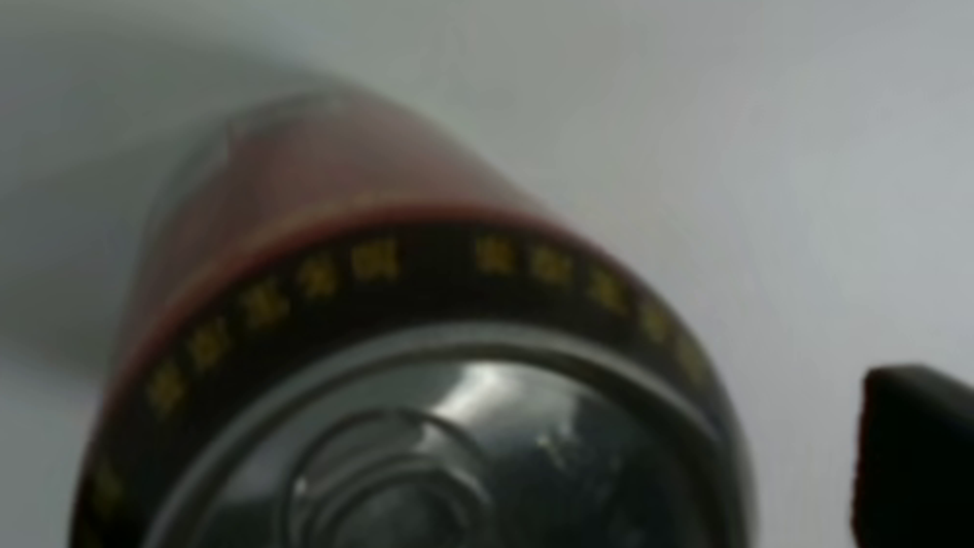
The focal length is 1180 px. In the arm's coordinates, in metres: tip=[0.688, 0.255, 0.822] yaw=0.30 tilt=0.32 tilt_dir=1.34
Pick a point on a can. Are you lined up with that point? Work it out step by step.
Can: pixel (397, 403)
Where the gripper would land: (306, 287)
Gap right in the picture ≈ -0.006 m, after correcting for the viewing angle (in raw pixels, the point is right of the landing spot)
Gap up in the picture ≈ 0.015 m, after correcting for the viewing angle (in raw pixels, the point is below the landing spot)
Picture right, in the arm's axes = (cos(yaw), sin(yaw)) = (cos(0.30), sin(0.30)) = (0.955, 0.296)
Picture up, in the arm's axes = (-sin(yaw), cos(yaw)) = (-0.296, 0.955)
Move = gap right × picture right + gap up × picture up = -0.006 × (0.955, 0.296) + 0.015 × (-0.296, 0.955) = (-0.010, 0.013) m
Target = tip + move = (0.688, 0.255) + (-0.010, 0.013) = (0.678, 0.268) m
Distance to move = √((-0.010)² + 0.013²) = 0.016 m
Lined up (within 0.02 m)? 0.016 < 0.02, so yes
